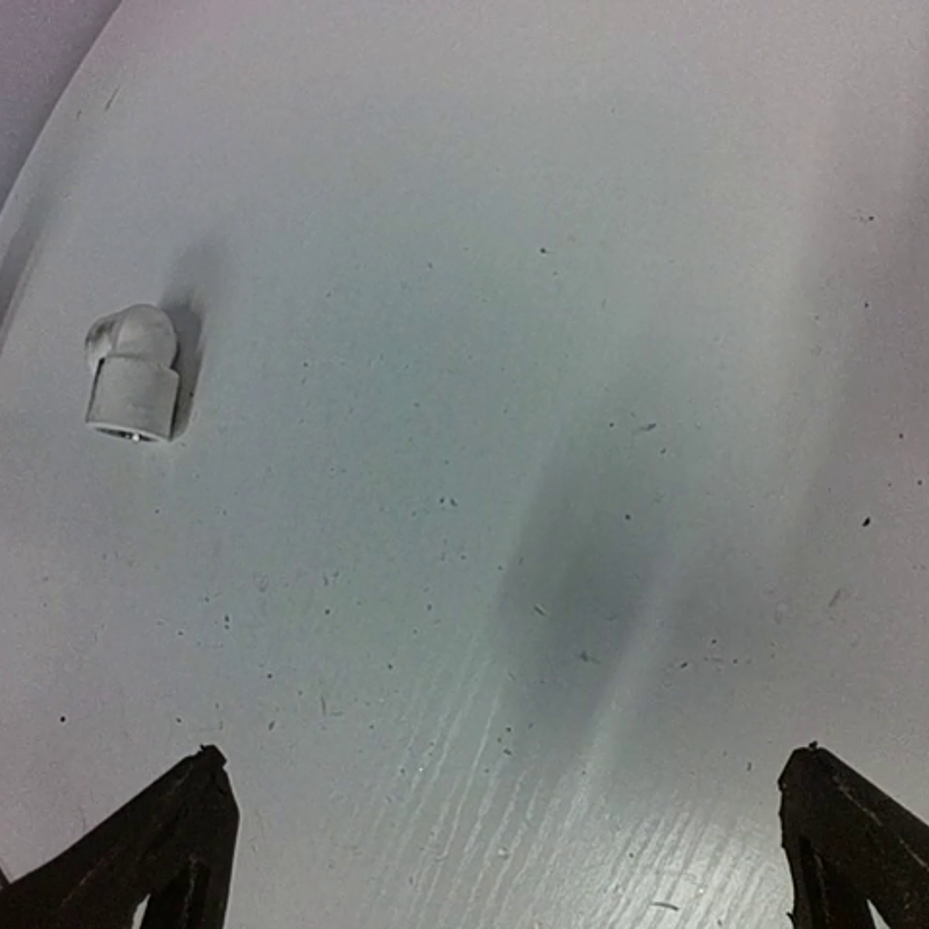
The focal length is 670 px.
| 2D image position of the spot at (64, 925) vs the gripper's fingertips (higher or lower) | lower |
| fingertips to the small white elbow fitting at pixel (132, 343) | 15.4 cm left, then 2.5 cm up, then 17.8 cm forward |
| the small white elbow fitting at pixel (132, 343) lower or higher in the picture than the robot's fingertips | higher |
